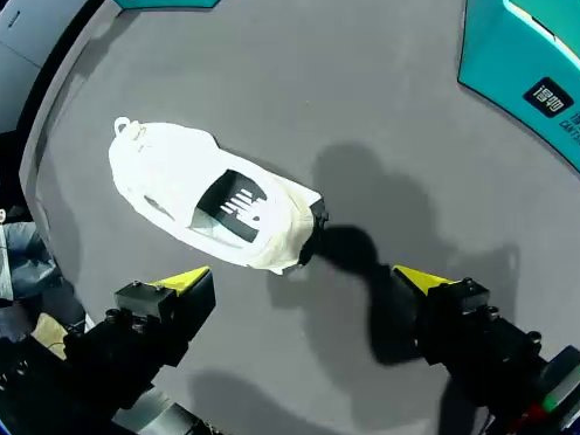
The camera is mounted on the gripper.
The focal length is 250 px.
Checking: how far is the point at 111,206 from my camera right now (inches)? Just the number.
12.6
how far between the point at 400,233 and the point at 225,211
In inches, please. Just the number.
7.0
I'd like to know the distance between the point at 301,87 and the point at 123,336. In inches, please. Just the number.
11.4
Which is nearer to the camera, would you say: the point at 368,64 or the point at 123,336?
point at 123,336
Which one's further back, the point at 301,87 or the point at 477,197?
point at 301,87
